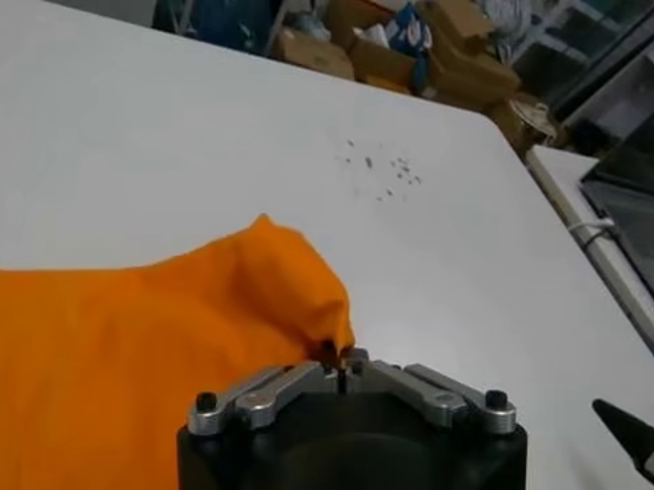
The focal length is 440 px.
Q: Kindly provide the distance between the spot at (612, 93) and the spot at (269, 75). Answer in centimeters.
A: Around 278.7 centimeters, point to point.
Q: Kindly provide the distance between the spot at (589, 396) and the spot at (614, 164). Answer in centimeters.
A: Around 43.5 centimeters, point to point.
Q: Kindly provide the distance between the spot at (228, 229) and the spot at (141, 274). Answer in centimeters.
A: Around 8.6 centimeters, point to point.
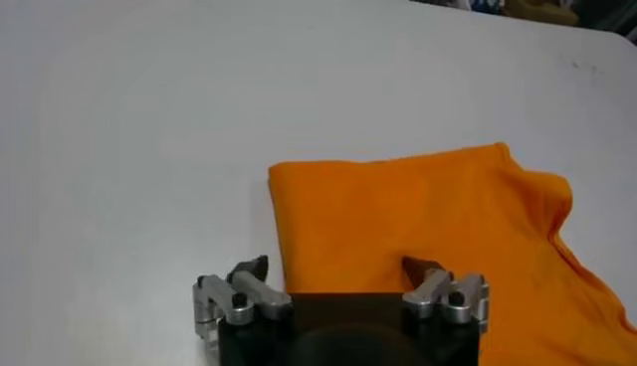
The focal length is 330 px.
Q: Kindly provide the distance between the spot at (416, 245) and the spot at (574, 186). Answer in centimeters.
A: Around 22.9 centimeters, point to point.
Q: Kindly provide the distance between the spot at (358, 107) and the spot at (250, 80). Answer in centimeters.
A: Around 11.1 centimeters, point to point.
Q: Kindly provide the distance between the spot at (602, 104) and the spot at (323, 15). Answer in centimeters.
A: Around 44.6 centimeters, point to point.
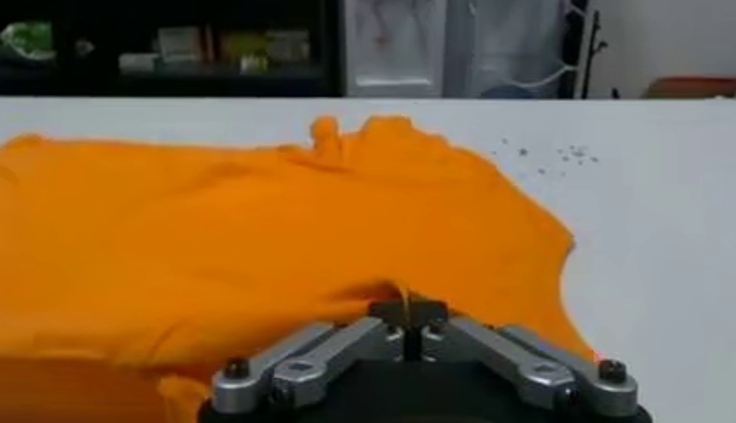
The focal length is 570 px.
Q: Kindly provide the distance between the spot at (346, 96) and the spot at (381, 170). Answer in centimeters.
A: Around 128.8 centimeters, point to point.
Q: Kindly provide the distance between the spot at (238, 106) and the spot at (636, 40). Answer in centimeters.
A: Around 183.3 centimeters, point to point.
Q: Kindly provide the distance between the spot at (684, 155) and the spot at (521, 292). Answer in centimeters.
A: Around 29.5 centimeters, point to point.
